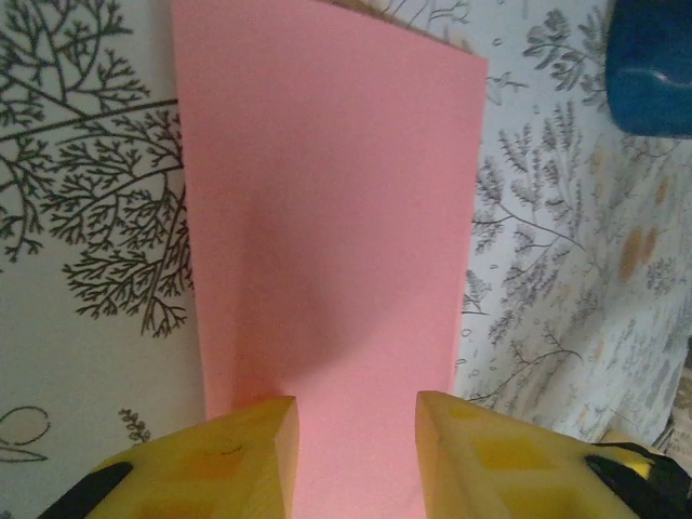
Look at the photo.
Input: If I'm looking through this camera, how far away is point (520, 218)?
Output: Approximately 6.6 inches.
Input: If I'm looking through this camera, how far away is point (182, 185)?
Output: Approximately 3.1 inches.
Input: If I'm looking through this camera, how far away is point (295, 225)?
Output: Approximately 3.8 inches.
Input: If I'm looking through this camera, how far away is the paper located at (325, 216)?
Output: Approximately 4.0 inches.
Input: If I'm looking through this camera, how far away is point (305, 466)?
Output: Approximately 4.7 inches.
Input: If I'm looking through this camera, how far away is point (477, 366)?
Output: Approximately 6.8 inches.
